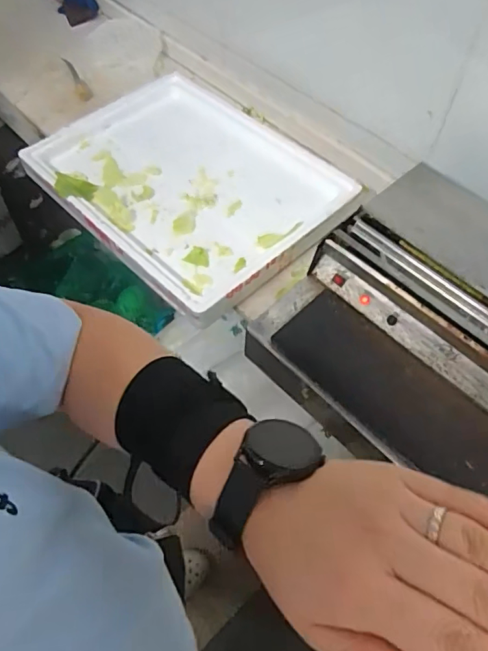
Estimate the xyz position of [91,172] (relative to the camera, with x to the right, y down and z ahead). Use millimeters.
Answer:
(-331, -331, 1072)

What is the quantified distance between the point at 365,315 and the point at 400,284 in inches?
3.00

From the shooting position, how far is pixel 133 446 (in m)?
0.337

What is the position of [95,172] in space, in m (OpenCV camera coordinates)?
(-0.322, -0.330, 1.069)

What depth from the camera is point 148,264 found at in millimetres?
907

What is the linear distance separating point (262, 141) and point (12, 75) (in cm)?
74.9

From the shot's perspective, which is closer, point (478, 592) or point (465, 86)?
point (478, 592)

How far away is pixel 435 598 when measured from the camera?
20.2 centimetres

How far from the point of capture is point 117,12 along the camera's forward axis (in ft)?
4.601

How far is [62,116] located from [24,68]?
0.281 metres

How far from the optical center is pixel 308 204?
3.239 ft

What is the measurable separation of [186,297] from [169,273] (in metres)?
0.074

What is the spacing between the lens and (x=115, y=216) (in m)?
0.989

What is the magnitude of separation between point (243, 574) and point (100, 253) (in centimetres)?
123.1

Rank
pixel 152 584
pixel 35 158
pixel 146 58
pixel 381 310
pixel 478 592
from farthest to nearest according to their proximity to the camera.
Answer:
pixel 146 58 → pixel 35 158 → pixel 381 310 → pixel 152 584 → pixel 478 592

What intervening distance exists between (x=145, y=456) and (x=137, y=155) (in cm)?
89.1

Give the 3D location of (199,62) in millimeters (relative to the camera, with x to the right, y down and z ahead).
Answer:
(-114, -676, 1273)

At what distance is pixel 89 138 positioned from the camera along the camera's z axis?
1100 mm

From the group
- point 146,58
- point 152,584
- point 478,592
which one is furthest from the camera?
point 146,58

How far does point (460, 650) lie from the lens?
7.40 inches

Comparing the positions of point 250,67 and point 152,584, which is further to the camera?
point 250,67

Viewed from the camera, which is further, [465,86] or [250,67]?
[250,67]

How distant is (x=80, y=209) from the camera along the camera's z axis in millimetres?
954
